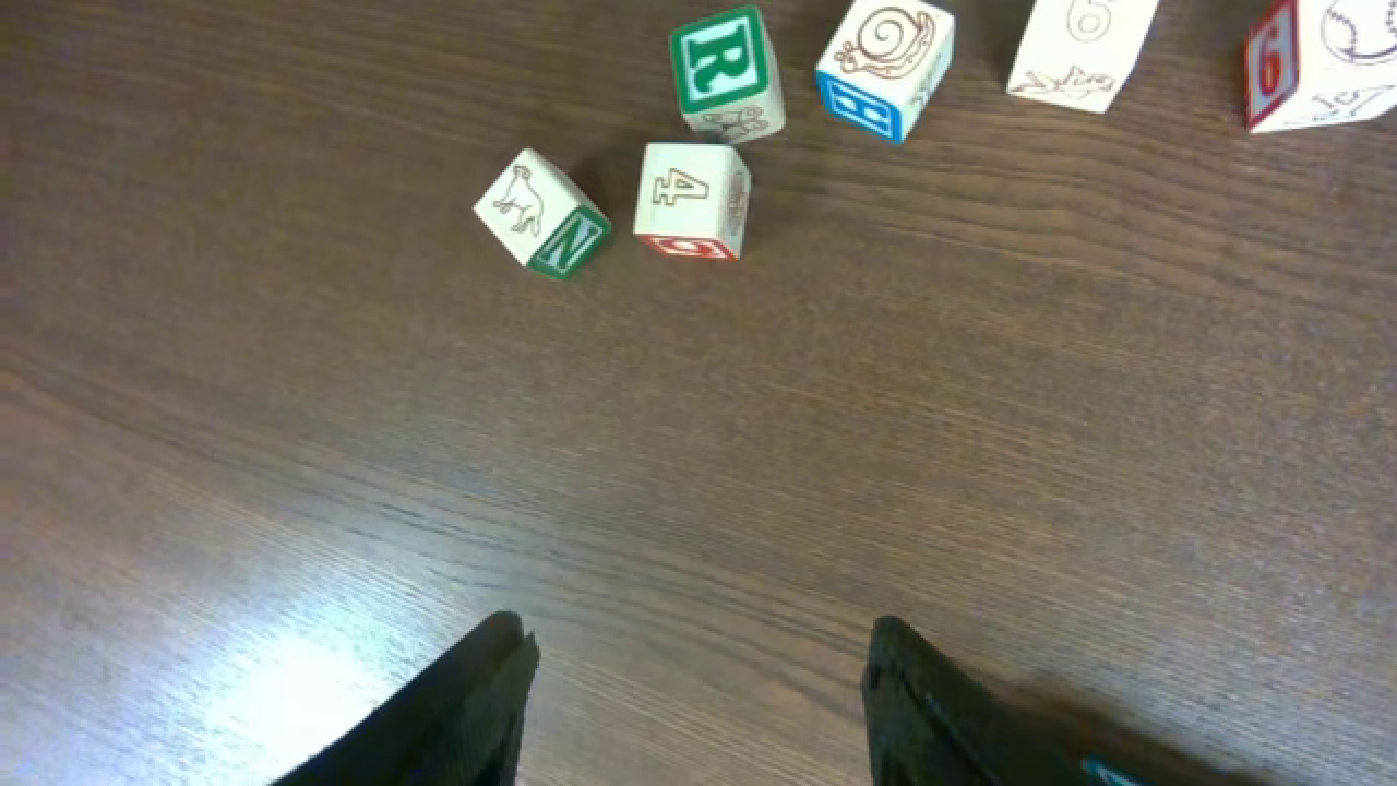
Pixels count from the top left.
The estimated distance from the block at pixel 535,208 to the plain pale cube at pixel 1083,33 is 7 in.
